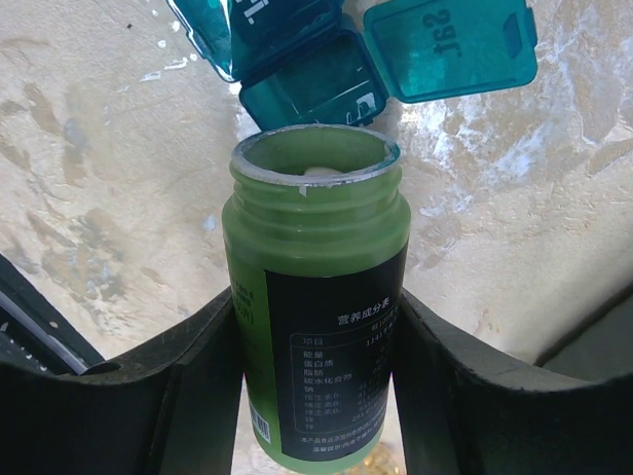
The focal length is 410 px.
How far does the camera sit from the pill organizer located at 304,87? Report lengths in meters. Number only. 0.116
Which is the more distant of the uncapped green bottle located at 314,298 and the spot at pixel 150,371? uncapped green bottle located at 314,298
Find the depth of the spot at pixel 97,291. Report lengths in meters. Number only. 0.215
